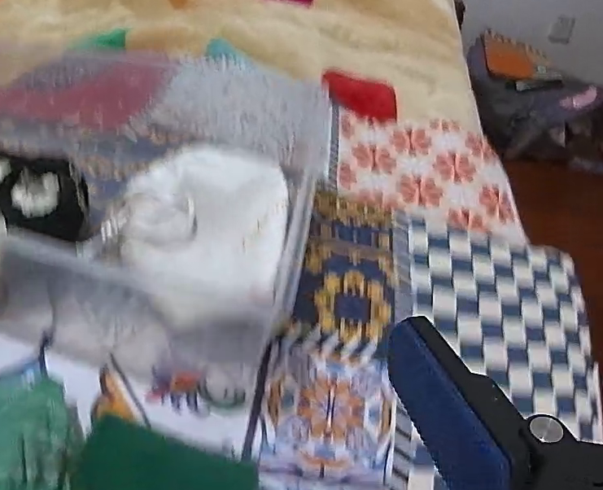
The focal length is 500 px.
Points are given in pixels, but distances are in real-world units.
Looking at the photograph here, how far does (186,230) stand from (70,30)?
19.77 inches

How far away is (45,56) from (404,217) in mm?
255

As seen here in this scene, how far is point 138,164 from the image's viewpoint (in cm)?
31.5

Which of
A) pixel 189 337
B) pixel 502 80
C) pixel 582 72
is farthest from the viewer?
pixel 582 72

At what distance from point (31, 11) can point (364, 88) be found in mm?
490

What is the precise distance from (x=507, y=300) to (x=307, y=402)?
14.0 cm

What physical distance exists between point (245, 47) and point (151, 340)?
41.5 centimetres

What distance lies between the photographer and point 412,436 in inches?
8.76

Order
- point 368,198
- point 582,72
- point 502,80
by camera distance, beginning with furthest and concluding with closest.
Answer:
point 582,72 > point 502,80 > point 368,198

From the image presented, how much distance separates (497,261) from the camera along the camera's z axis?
30.5cm

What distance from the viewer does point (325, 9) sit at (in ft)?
2.026

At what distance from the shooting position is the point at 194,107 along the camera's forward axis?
0.991ft

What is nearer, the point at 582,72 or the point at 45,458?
the point at 45,458

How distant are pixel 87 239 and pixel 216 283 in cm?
7.2

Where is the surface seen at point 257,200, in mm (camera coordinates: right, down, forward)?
(-22, -23, 256)

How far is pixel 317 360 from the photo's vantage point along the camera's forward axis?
9.52 inches

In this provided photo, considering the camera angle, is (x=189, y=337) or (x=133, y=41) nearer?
(x=189, y=337)

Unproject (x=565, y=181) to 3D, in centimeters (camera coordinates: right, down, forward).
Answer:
(77.7, -15.4, 130.4)

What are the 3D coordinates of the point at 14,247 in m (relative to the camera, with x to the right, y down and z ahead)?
(-0.106, 0.003, 0.165)

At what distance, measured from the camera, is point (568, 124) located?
47.90 inches

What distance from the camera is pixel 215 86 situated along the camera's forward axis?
288 mm

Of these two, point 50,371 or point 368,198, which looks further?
point 368,198

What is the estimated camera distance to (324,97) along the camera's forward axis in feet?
0.882
